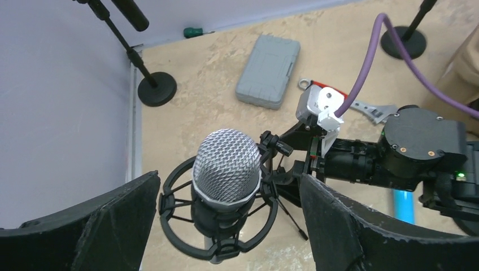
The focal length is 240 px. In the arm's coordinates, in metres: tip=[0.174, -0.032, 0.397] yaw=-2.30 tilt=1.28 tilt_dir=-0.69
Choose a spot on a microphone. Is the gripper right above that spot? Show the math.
Microphone: at (228, 166)
Going straight down, the gripper lands at: (231, 179)
Error right in the picture ≈ -0.001 m
Error up in the picture ≈ 0.007 m
Picture right, in the arm's axes = (cos(yaw), sin(yaw)) = (cos(-2.30), sin(-2.30)) = (-0.666, -0.746)
Picture up, in the arm's axes = (-sin(yaw), cos(yaw)) = (0.746, -0.666)
Move = error right × picture right + error up × picture up = -0.001 × (-0.666, -0.746) + 0.007 × (0.746, -0.666) = (0.006, -0.004) m
Target = tip + move = (0.174, -0.032) + (0.006, -0.004) = (0.180, -0.036) m
Length of the move = √(0.006² + (-0.004)²) = 0.007 m
Lined up (within 0.02 m)? 0.007 < 0.02, so yes
